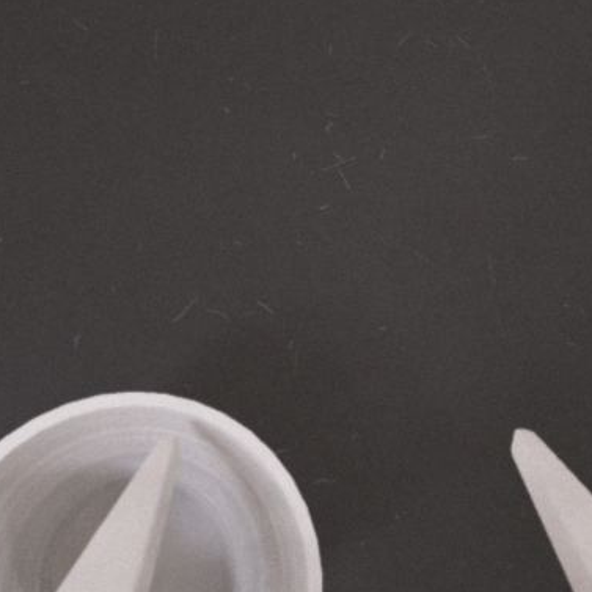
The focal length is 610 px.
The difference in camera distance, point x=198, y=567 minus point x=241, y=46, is -0.088 metres.
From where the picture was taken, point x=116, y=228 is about 0.242 metres away.
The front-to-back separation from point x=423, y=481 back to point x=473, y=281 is 0.036 metres.
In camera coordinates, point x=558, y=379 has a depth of 0.255 metres.
